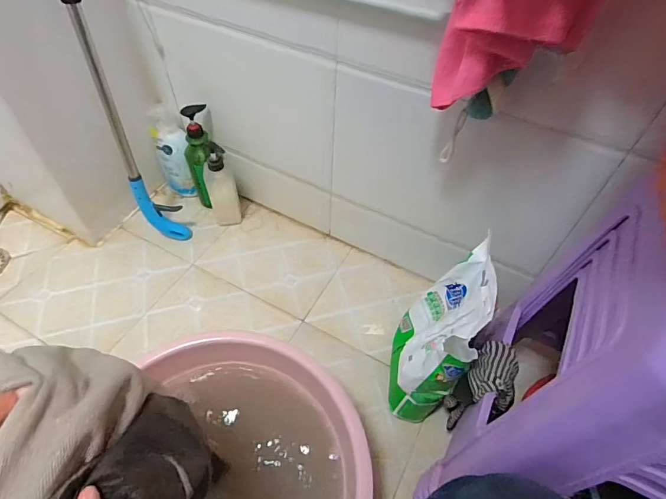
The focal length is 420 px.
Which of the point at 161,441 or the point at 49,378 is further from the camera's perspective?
the point at 161,441

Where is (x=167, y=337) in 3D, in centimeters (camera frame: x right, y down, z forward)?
(-33.9, 18.0, 85.2)

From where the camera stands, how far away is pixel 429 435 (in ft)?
2.467

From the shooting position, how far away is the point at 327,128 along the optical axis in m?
0.854

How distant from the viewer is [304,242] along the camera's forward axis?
1.026 meters

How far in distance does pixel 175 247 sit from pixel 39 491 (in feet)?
2.581

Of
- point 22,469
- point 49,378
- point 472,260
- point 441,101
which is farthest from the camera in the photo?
point 472,260

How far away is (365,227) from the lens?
3.148 feet

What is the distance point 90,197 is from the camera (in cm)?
96.6

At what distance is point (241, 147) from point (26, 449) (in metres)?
0.792

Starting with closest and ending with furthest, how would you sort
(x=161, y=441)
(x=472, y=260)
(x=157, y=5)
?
(x=161, y=441) → (x=472, y=260) → (x=157, y=5)

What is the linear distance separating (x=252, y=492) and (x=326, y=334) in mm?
340

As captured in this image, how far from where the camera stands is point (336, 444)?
0.614m

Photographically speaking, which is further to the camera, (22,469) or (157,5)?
(157,5)

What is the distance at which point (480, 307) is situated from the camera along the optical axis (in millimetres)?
612

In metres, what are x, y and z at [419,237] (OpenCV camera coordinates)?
(0.184, -0.024, 0.884)

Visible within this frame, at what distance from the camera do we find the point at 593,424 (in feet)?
1.180

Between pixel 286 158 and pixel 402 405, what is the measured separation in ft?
1.894

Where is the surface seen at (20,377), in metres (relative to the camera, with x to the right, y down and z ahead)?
(-0.235, 0.097, 0.313)

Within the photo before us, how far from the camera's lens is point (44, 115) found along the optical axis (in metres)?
0.832

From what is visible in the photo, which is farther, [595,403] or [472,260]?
[472,260]

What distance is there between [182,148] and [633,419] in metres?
0.985

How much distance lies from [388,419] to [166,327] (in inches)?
19.20
